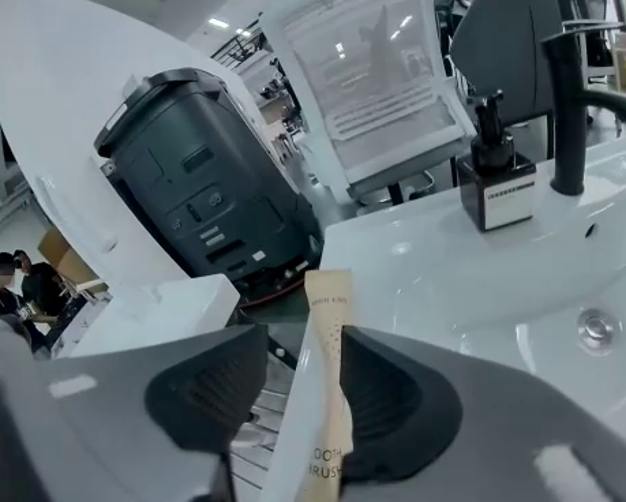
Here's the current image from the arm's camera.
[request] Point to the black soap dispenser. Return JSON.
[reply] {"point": [494, 182]}
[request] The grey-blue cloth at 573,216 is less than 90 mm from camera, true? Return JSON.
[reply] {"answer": null}
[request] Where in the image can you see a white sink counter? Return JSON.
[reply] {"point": [438, 254]}
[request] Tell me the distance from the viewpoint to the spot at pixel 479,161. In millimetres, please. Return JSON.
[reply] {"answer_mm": 161}
